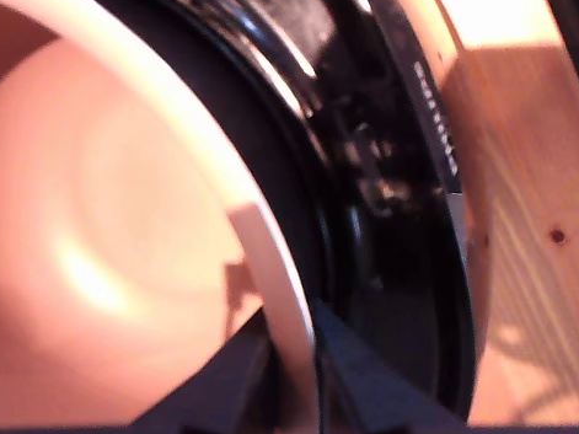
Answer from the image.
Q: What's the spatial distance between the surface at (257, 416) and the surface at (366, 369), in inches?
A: 0.8 in.
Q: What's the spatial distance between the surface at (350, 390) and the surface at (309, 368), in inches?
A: 0.8 in.
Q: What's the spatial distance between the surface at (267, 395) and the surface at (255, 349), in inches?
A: 0.4 in.
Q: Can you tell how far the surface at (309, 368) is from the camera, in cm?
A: 10.9 cm.
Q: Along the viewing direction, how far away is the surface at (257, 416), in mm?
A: 99 mm.
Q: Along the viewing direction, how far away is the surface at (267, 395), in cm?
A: 10.7 cm.
